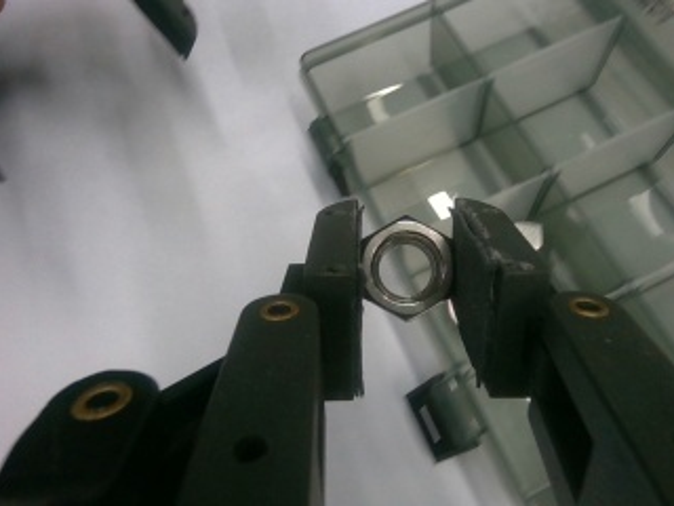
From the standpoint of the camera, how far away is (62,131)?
0.861 feet

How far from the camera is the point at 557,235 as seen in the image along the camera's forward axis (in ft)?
0.582

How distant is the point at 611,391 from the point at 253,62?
0.823 feet

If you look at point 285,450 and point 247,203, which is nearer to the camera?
point 285,450

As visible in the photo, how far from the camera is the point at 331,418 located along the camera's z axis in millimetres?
184

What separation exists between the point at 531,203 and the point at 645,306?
61mm

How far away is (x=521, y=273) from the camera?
7.2 centimetres

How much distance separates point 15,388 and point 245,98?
0.174 meters

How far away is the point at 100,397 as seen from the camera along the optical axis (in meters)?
0.064

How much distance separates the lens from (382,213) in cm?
20.8

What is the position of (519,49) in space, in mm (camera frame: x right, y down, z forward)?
(95, -106, 230)

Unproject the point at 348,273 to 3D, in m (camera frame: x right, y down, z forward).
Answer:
(0.002, 0.003, 0.077)

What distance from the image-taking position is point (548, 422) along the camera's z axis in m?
0.070

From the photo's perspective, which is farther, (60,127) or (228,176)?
(60,127)

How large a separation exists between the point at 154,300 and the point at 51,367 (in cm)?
5.3

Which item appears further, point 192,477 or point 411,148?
point 411,148

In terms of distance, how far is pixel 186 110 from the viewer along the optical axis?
0.253 metres

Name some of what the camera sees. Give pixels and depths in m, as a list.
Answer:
- hex nut (409, 266): 0.197 m
